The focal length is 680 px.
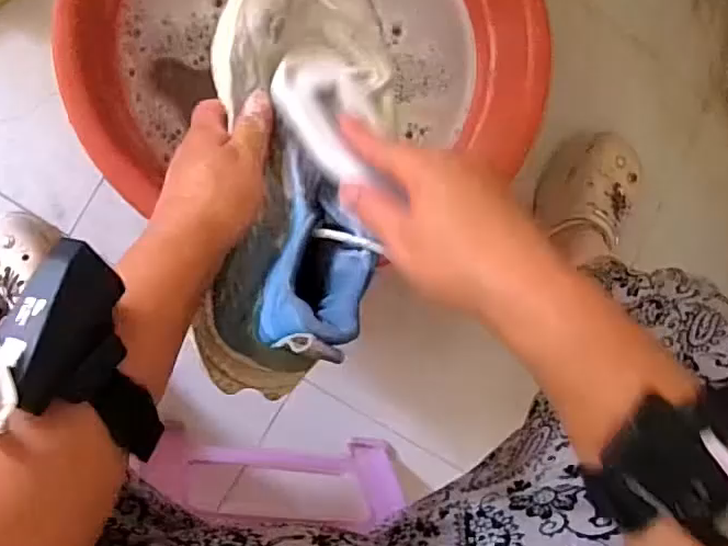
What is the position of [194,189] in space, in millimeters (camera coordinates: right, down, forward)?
(-88, -44, 344)

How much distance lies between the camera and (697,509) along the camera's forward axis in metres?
0.216

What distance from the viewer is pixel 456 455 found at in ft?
2.573

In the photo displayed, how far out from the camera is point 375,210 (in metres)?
0.340

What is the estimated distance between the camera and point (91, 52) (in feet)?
1.873

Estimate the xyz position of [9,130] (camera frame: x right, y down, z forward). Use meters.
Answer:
(-0.391, -0.166, 0.671)

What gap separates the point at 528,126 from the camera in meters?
0.624

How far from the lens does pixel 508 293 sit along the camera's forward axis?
0.958 feet

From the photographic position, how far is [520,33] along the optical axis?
638 mm

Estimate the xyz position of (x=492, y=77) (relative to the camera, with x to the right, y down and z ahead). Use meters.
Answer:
(0.136, -0.202, 0.674)

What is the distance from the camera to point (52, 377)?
241 millimetres

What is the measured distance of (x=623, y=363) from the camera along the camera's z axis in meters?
0.269
